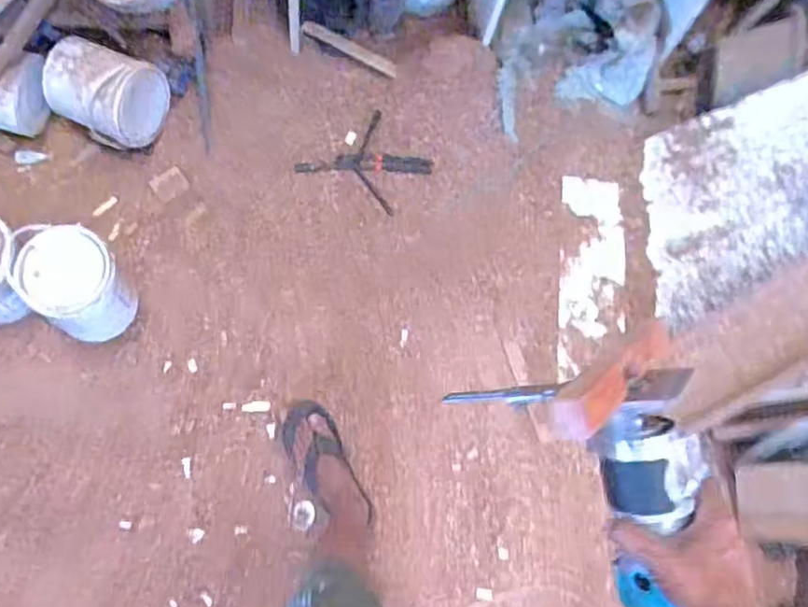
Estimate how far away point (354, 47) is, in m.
1.560
